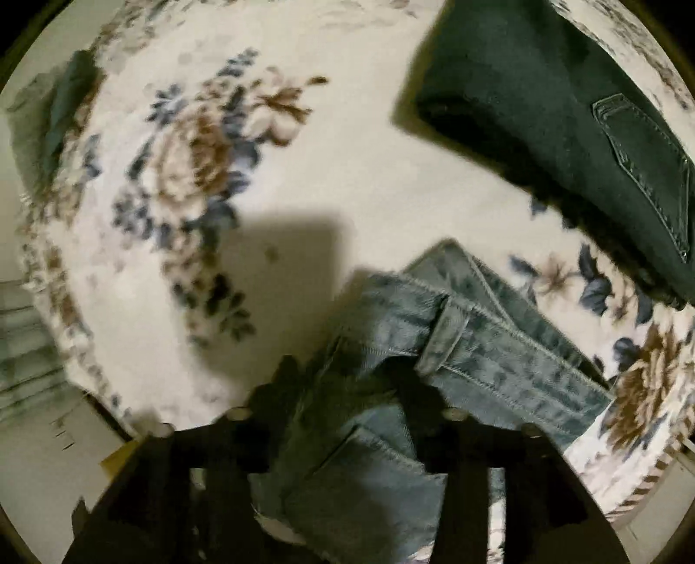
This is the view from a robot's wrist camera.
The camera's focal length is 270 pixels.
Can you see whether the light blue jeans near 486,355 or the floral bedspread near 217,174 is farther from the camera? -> I'd go with the floral bedspread.
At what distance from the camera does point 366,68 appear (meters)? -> Looks like 0.137 m.
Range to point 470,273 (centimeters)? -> The depth is 12.6 cm.
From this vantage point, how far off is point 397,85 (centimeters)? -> 13.6 cm or so.
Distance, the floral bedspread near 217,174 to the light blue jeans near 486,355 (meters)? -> They're about 0.208 m apart.
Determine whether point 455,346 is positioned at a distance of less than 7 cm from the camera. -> nope
